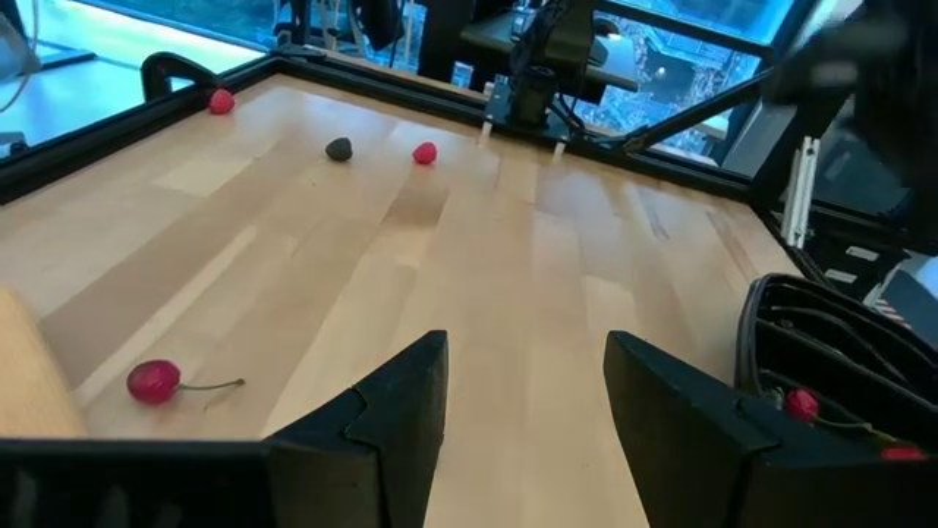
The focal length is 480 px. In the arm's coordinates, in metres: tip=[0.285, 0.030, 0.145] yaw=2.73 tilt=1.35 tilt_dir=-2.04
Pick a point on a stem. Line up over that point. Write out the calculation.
Stem: at (239, 382)
Spot straight below the gripper: below the picture
Error right in the picture ≈ -0.106 m
Error up in the picture ≈ 0.103 m
Picture right, in the arm's axes = (cos(yaw), sin(yaw)) = (cos(2.73), sin(2.73)) = (-0.916, 0.400)
Picture up, in the arm's axes = (-sin(yaw), cos(yaw)) = (-0.400, -0.916)
Move = error right · picture right + error up · picture up = -0.106 · (-0.916, 0.400) + 0.103 · (-0.400, -0.916) = (0.056, -0.137) m
New position = tip + move = (0.285, 0.030) + (0.056, -0.137) = (0.341, -0.107) m
Distance to move = √(0.056² + (-0.137)²) = 0.148 m
Lined up before the move (within 0.02 m)? 0.148 ≥ 0.02, so no
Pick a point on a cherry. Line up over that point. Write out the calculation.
Cherry: at (154, 376)
Spot straight below the gripper: below the picture
Error right in the picture ≈ -0.139 m
Error up in the picture ≈ 0.084 m
Picture right, in the arm's axes = (cos(yaw), sin(yaw)) = (cos(2.73), sin(2.73)) = (-0.916, 0.400)
Picture up, in the arm's axes = (-sin(yaw), cos(yaw)) = (-0.400, -0.916)
Move = error right · picture right + error up · picture up = -0.139 · (-0.916, 0.400) + 0.084 · (-0.400, -0.916) = (0.094, -0.133) m
New position = tip + move = (0.285, 0.030) + (0.094, -0.133) = (0.379, -0.103) m
Distance to move = √(0.094² + (-0.133)²) = 0.163 m
Lined up before the move (within 0.02 m)? 0.163 ≥ 0.02, so no
